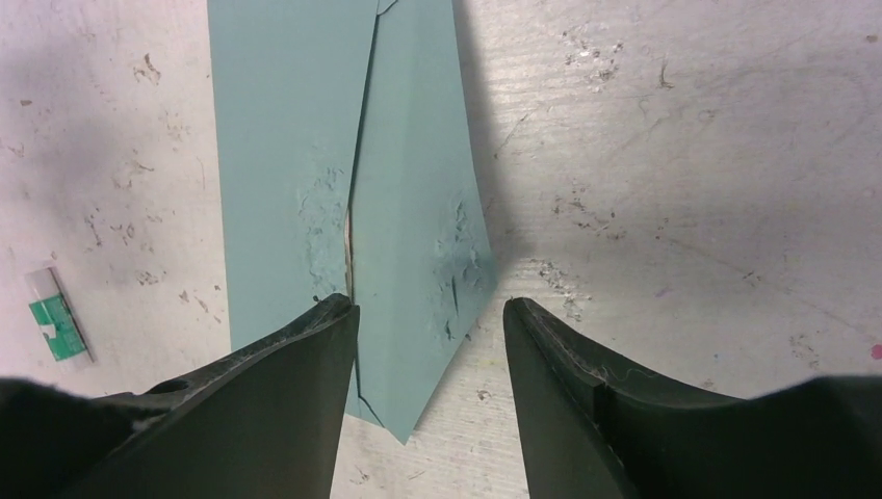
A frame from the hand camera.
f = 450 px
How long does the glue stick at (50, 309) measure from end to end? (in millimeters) 82mm
